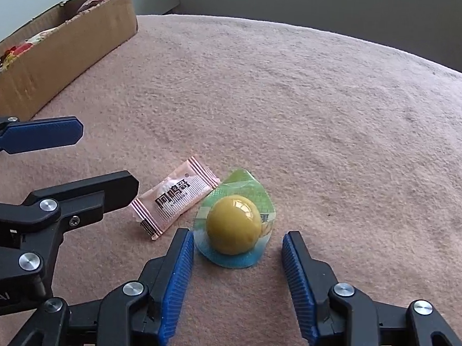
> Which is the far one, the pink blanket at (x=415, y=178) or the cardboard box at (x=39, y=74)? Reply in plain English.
The cardboard box is farther.
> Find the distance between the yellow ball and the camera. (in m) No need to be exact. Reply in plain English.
Close to 0.12 metres.
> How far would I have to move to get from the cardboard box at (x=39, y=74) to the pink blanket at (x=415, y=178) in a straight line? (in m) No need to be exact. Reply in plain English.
It's about 0.31 metres.
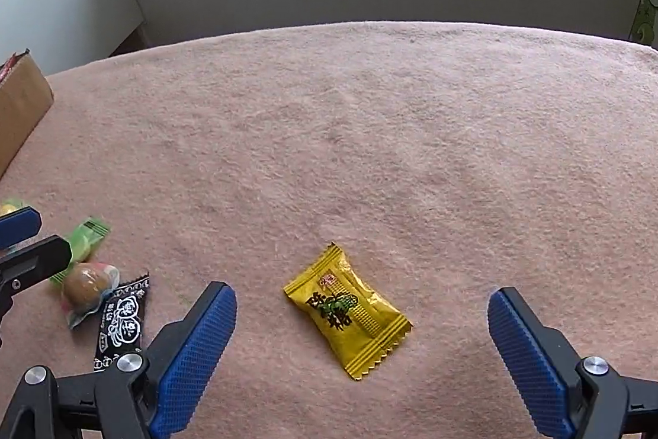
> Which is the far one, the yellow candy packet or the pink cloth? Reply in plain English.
The pink cloth is farther.
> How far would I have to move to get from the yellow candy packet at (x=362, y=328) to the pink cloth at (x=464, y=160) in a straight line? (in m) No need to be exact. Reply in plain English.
It's about 0.09 metres.
